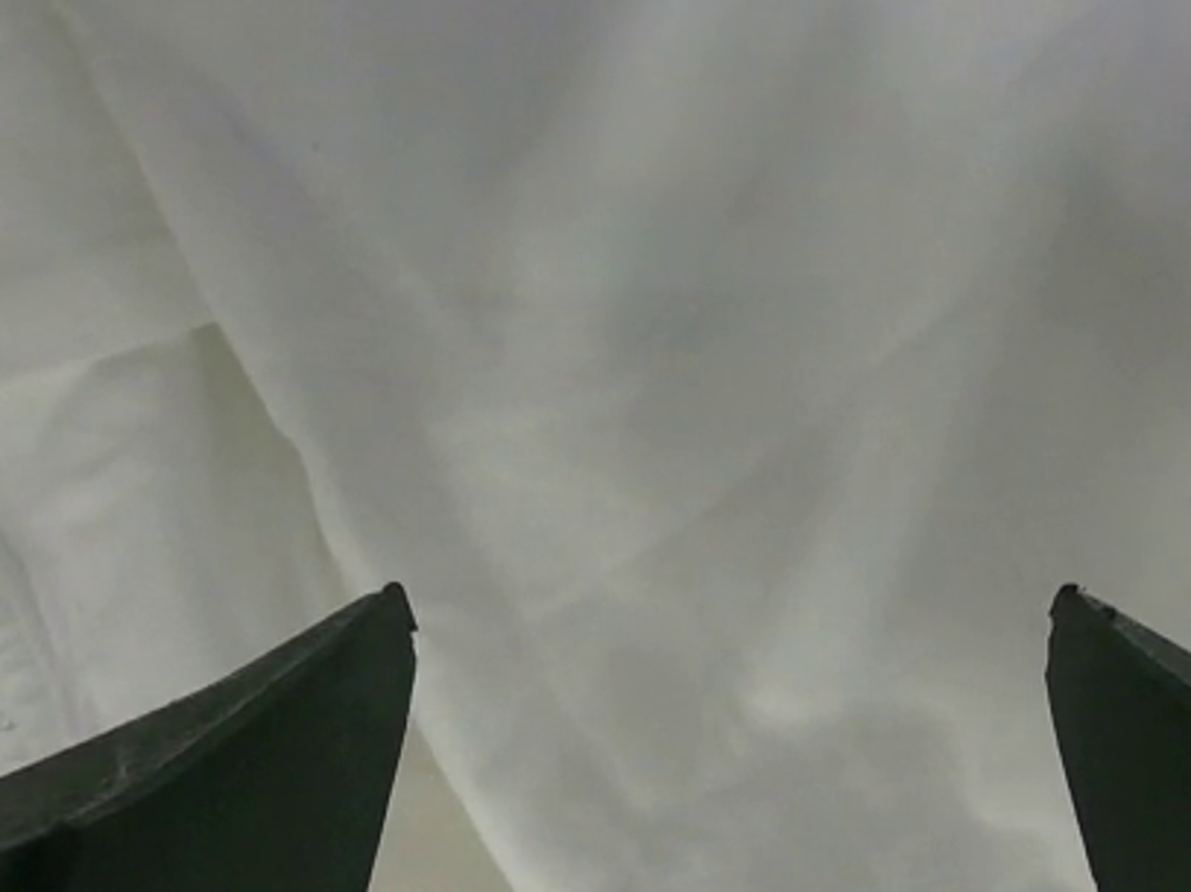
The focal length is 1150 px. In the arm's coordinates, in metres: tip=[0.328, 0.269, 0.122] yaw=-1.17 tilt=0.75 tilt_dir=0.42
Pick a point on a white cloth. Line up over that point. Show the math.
White cloth: at (741, 270)
Where the gripper would land: (733, 538)
Gap right in the picture ≈ 0.001 m
Gap up in the picture ≈ 0.048 m
Picture right, in the arm's axes = (cos(yaw), sin(yaw)) = (cos(-1.17), sin(-1.17)) = (0.390, -0.921)
Picture up, in the arm's axes = (-sin(yaw), cos(yaw)) = (0.921, 0.390)
Move = gap right × picture right + gap up × picture up = 0.001 × (0.390, -0.921) + 0.048 × (0.921, 0.390) = (0.045, 0.018) m
Goal = tip + move = (0.328, 0.269) + (0.045, 0.018) = (0.373, 0.287) m
Length of the move = √(0.045² + 0.018²) = 0.048 m
Lined up to begin with (within 0.02 m)? 0.048 ≥ 0.02, so no
